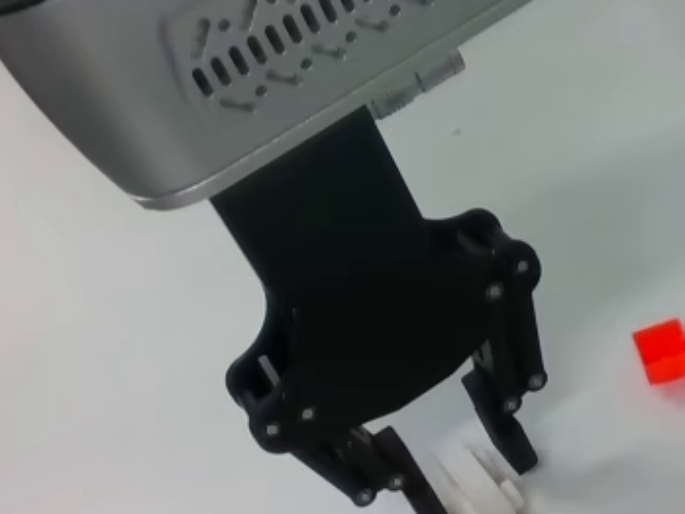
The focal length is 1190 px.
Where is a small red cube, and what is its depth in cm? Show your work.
Pixel: (664, 348)
Edges: (657, 327), (676, 380)
Span in pixels = sqrt((676 - 657)^2 + (380 - 327)^2) = 56 px
Actual span: about 1.8 cm
Depth = focal length * actual span / span in pixels = 1190 * 1.8 / 56 = 38.2 cm
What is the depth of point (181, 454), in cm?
42.3
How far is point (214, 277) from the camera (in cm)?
48.7
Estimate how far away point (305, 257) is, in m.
0.254
